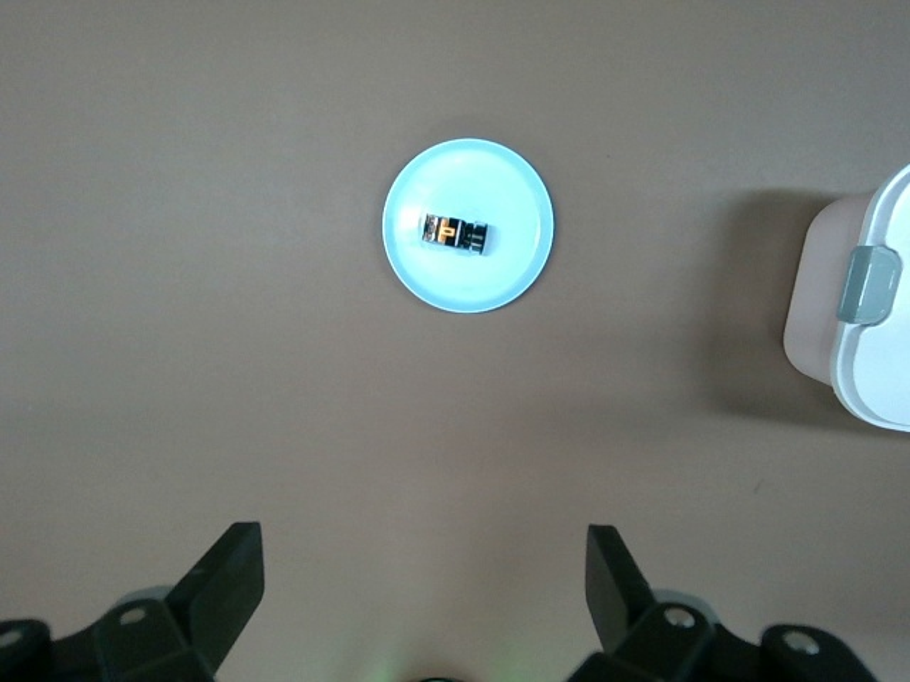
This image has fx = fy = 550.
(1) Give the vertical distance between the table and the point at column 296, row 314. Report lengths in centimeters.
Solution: Its height is 0.0 cm.
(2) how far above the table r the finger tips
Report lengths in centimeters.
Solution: The tips are 47.6 cm up.
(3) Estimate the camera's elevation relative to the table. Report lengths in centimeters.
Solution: It's 62.9 cm up.
